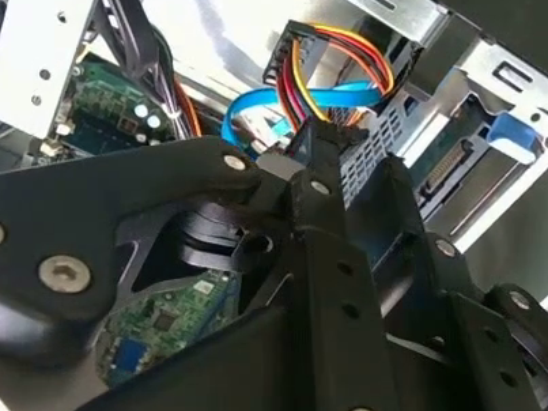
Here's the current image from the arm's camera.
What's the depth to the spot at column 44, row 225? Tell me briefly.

Depth: 77 mm.

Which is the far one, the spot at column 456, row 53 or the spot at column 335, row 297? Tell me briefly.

The spot at column 456, row 53, I'd say.

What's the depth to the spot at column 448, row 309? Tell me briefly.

Close to 97 mm.

